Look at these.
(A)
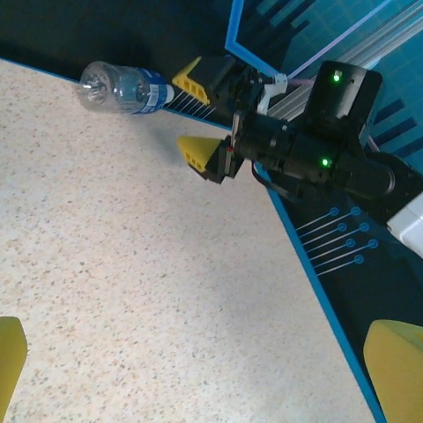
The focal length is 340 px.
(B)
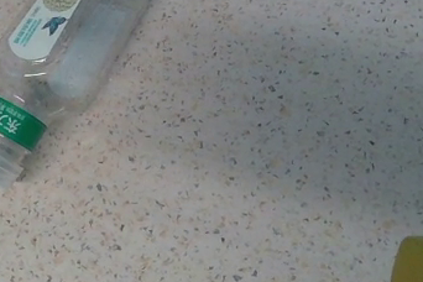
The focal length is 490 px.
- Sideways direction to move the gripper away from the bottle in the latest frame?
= right
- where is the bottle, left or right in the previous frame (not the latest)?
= left
